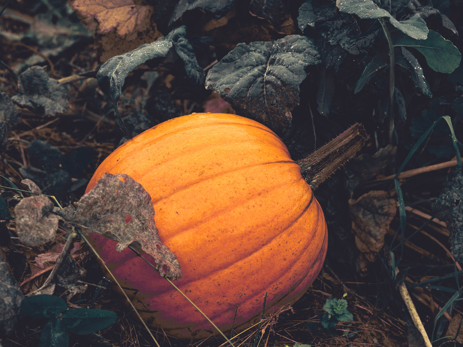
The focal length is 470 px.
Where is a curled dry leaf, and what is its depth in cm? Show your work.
Pixel: (122, 219)
Endpoints: (89, 191), (180, 266)
Size in pixels = √((180 − 89)² + (266 − 191)²) = 118 px
True size ≈ 10.1 cm
Distance = focal length × true size ÷ size in pixels = 470 × 10.1 ÷ 118 = 40.2 cm
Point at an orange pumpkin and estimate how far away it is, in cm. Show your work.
Pixel: (218, 224)
Endpoints: (194, 115), (240, 326)
Size in pixels = √((240 − 194)² + (326 − 115)²) = 216 px
True size ≈ 20.1 cm
Distance = focal length × true size ÷ size in pixels = 470 × 20.1 ÷ 216 = 43.7 cm
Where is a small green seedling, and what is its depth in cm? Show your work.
Pixel: (62, 324)
Endpoints: (43, 328), (115, 315)
Size in pixels = √((115 − 43)² + (328 − 315)²) = 73 px
True size ≈ 6.1 cm
Distance = focal length × true size ÷ size in pixels = 470 × 6.1 ÷ 73 = 39.3 cm
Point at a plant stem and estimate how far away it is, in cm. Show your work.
Pixel: (391, 85)
Endpoints: (383, 19), (391, 143)
Size in pixels = √((391 − 383)² + (143 − 19)²) = 124 px
True size ≈ 13.2 cm
Distance = focal length × true size ÷ size in pixels = 470 × 13.2 ÷ 124 = 50.0 cm
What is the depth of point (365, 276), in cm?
56.0
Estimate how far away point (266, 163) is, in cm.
45.5
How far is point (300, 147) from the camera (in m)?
0.548
